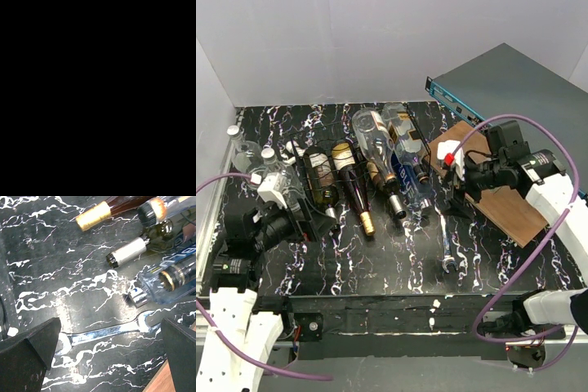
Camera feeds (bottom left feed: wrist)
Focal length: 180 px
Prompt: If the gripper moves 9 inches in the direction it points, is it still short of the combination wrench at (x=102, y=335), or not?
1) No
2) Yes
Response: 1

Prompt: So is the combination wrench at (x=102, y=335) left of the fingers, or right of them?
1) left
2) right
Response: 1

